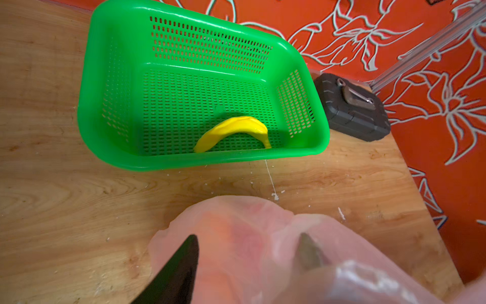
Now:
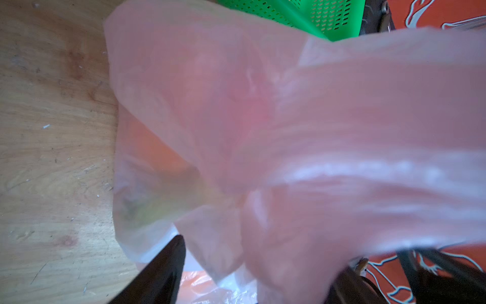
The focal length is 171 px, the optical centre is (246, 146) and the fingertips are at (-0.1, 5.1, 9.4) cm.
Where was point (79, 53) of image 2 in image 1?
[135, 256]
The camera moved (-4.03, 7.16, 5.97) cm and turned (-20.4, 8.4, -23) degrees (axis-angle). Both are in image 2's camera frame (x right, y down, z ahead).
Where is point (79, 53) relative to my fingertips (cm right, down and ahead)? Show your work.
Same point in image 1: (135, 256)
Lens distortion: small, but non-square pixels can throw off triangulation
Depth by eye ≈ 16.8 cm
Right of the camera ≈ -16.6 cm
Down from the camera ≈ -8.6 cm
From the fingertips = (right, down, depth) - fingertips = (-16.6, -8.6, 16.8) - (-0.1, 5.1, 9.4) = (-16.5, -13.7, 7.4) cm
Between the fingers? no
